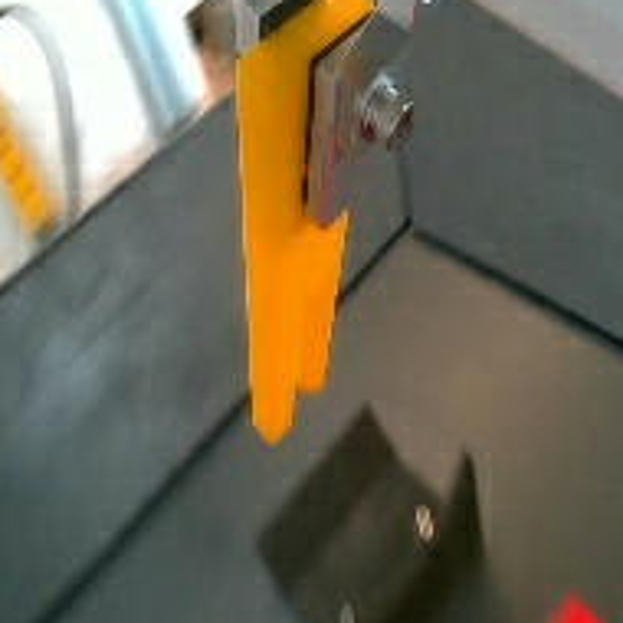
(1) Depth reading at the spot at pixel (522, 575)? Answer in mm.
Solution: approximately 352 millimetres
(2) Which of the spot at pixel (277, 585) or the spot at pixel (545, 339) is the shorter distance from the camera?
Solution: the spot at pixel (277, 585)
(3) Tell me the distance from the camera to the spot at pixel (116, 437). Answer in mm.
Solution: approximately 462 millimetres
